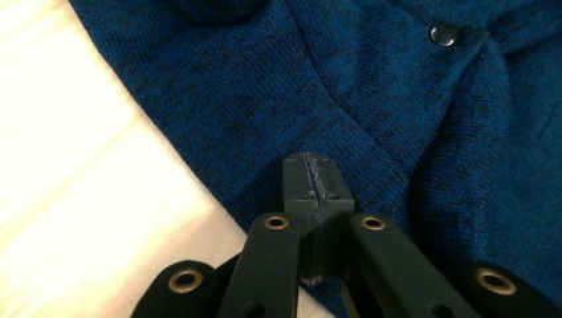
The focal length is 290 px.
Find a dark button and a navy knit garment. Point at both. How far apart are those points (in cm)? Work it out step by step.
Dark button: at (443, 33), depth ≈ 13.7 cm
Navy knit garment: at (264, 80), depth ≈ 12.3 cm
Offset in the image plane ≈ 8.9 cm
Depth offset = 13.7 - 12.3 = 1.4 cm
Total distance = √(offset in the image plane² + depth offset²) = √(8.9² + 1.4²) = 9.0 cm
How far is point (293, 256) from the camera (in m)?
0.060
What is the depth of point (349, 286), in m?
0.073
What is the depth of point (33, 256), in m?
0.100
